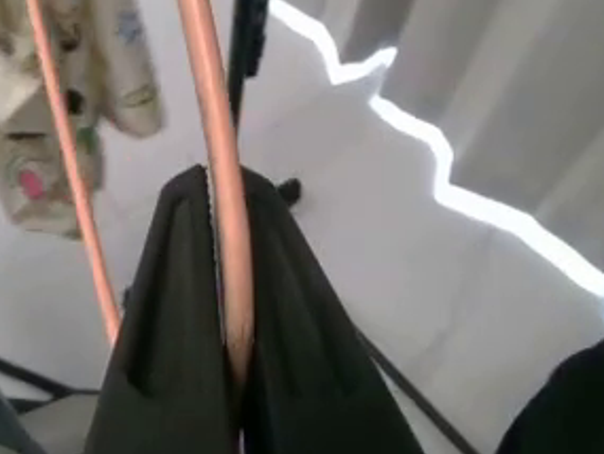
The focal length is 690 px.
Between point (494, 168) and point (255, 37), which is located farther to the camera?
point (494, 168)

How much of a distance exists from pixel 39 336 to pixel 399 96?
82.5 cm

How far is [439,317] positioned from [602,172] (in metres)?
0.338

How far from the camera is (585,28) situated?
1053 millimetres

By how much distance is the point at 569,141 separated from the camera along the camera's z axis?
118.1 centimetres

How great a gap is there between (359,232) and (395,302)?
14.4 centimetres

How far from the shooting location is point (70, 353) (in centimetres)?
110.2

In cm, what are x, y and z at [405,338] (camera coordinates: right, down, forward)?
(16.4, 18.6, 121.7)

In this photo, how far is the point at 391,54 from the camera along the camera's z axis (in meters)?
1.372

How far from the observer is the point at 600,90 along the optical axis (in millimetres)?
1093

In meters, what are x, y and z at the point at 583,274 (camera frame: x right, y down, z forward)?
(0.466, 0.079, 1.290)

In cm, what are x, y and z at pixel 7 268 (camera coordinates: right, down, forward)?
(-52.3, 7.5, 114.5)

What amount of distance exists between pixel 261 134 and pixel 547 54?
1.704ft

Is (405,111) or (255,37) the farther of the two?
(405,111)

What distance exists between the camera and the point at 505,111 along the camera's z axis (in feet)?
4.058

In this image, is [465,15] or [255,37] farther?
[465,15]

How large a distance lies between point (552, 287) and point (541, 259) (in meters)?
0.053

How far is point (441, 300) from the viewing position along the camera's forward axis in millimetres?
1259

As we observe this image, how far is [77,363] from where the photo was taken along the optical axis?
109.6cm

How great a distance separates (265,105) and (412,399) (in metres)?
0.627

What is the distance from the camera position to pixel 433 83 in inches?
52.32
